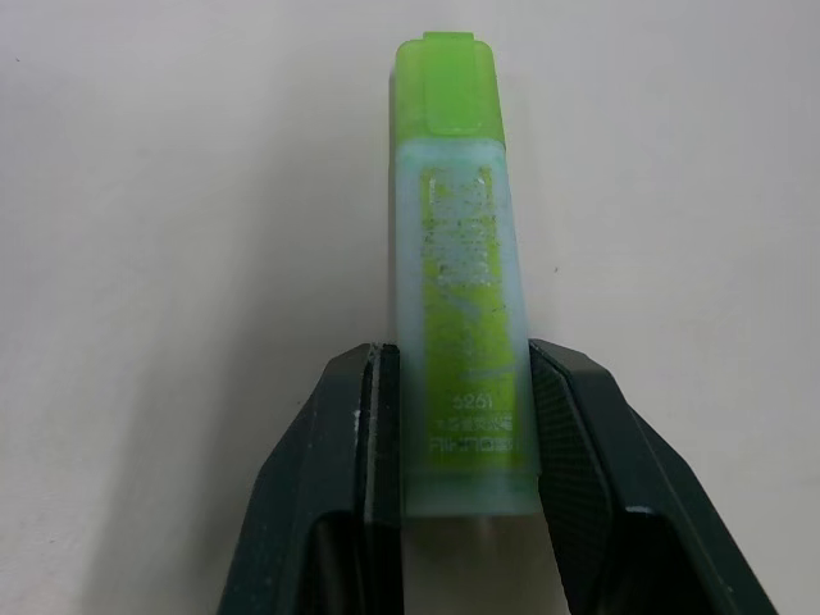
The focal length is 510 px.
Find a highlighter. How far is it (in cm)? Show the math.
Position in the image: (458, 276)
Edges: (394, 277), (517, 271)
Size in pixels = sqrt((517 - 394)^2 + (277 - 271)^2) = 123 px
Actual size ≈ 2.2 cm
Distance = focal length * actual size / size in pixels = 510 * 2.2 / 123 = 9.1 cm
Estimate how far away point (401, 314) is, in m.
0.090
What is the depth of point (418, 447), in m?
0.080
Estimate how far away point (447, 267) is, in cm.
9.1
